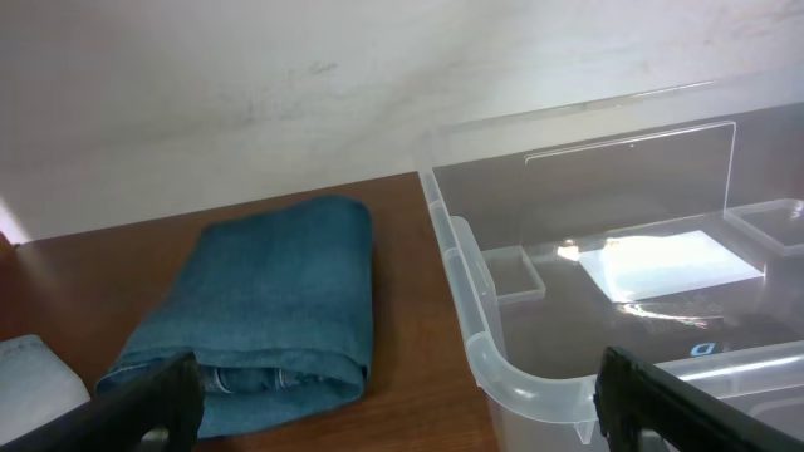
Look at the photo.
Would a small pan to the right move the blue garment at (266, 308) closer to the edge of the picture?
yes
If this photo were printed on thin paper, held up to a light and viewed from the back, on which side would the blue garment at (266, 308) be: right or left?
right
